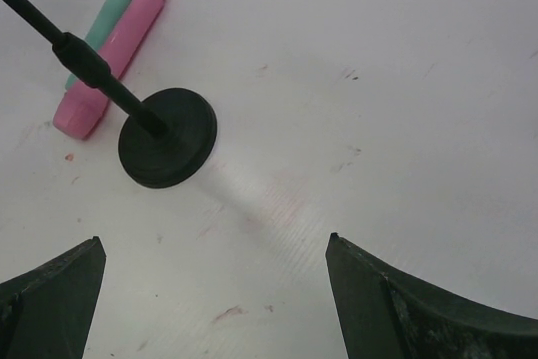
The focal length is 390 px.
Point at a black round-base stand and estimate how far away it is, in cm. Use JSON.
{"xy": [162, 161], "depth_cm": 38.3}
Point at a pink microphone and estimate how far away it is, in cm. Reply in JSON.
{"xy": [82, 106], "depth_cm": 42.8}
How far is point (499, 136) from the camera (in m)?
0.286
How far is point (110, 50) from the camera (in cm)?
44.8
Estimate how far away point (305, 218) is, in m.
0.322
